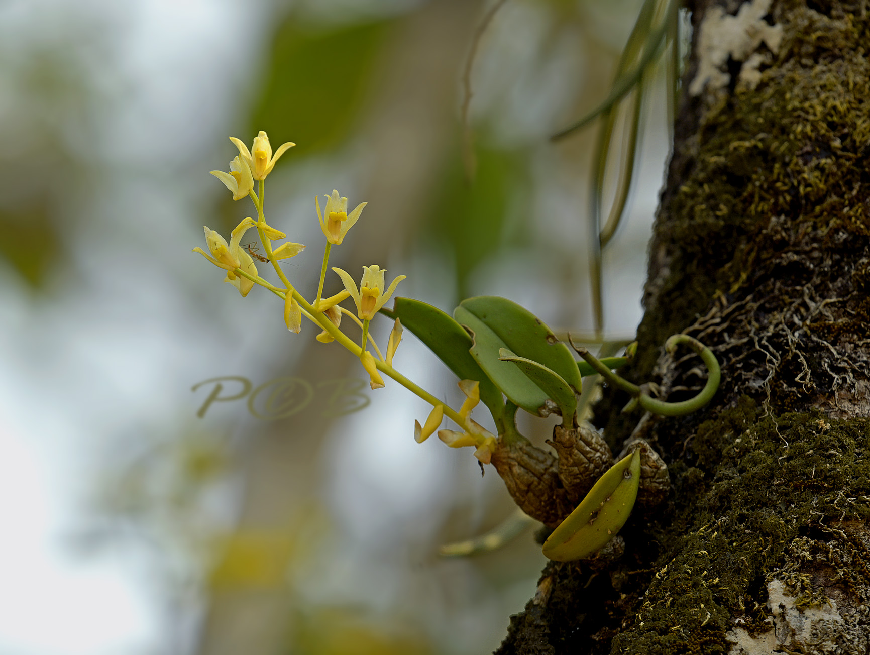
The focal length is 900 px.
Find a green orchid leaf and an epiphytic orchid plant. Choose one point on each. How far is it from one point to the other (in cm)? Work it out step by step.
Green orchid leaf: at (525, 335), depth ≈ 20.4 cm
Epiphytic orchid plant: at (481, 366), depth ≈ 19.9 cm
Difference across the image ≈ 1.2 cm
Depth difference = 20.4 - 19.9 = 0.5 cm
Straight-line distance = √(difference across the image² + depth difference²) = √(1.2² + 0.5²) = 1.3 cm
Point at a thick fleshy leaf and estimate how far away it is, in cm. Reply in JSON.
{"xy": [446, 345], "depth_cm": 20.9}
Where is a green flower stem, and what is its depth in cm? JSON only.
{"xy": [377, 363], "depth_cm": 20.0}
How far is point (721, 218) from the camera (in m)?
0.256
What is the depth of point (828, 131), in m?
0.249
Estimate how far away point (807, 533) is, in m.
0.184
